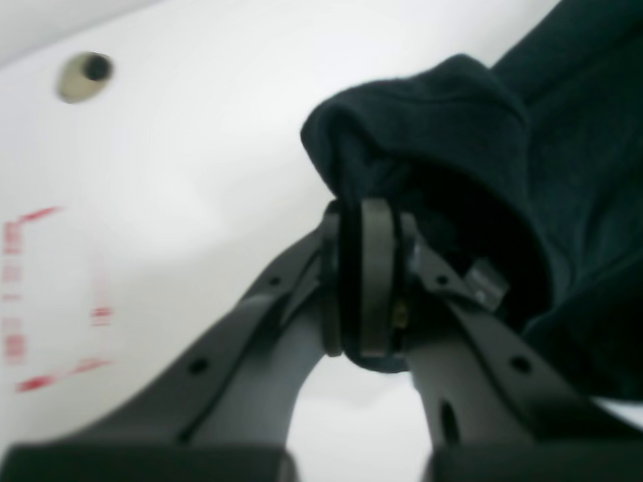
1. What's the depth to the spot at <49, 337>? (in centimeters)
Approx. 31.5 cm.
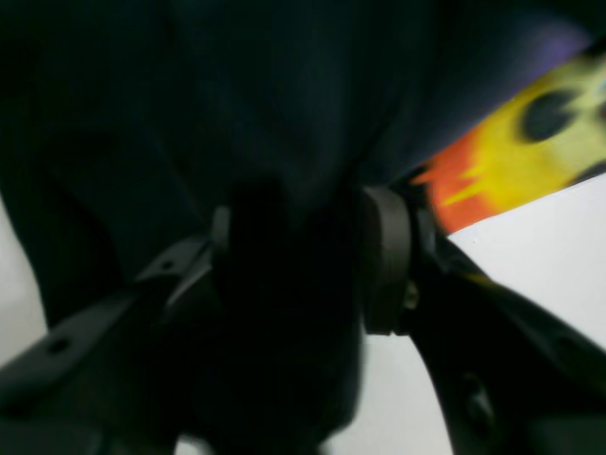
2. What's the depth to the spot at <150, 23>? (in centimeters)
Approx. 13.2 cm.
